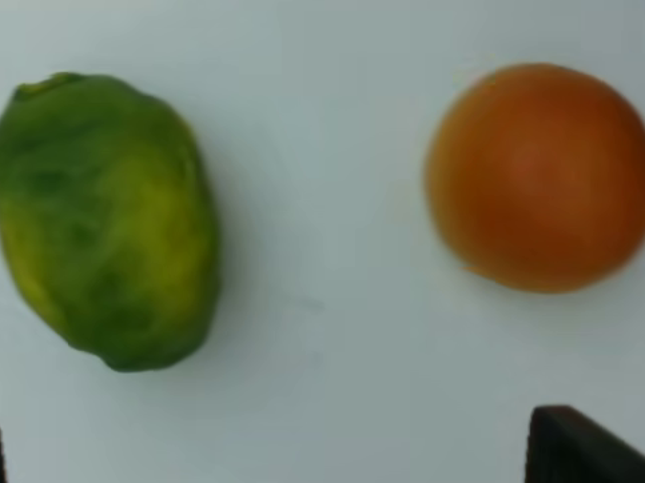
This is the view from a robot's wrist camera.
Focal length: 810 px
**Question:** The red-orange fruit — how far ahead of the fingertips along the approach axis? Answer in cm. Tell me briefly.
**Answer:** Around 10.8 cm to go.

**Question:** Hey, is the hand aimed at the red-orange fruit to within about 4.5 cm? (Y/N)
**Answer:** N

